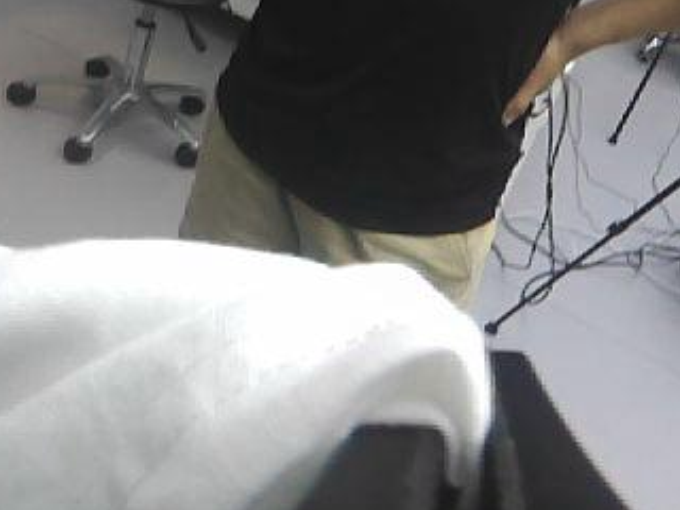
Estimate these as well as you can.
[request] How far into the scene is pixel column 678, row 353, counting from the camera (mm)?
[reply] roughly 2515 mm
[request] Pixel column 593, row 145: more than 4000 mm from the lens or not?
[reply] no
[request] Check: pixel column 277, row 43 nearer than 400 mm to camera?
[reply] no
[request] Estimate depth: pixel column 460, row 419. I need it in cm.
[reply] roughly 10.2 cm
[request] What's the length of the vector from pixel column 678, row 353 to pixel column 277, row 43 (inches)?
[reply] roughly 68.3 in
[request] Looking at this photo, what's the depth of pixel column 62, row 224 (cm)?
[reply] roughly 226.2 cm
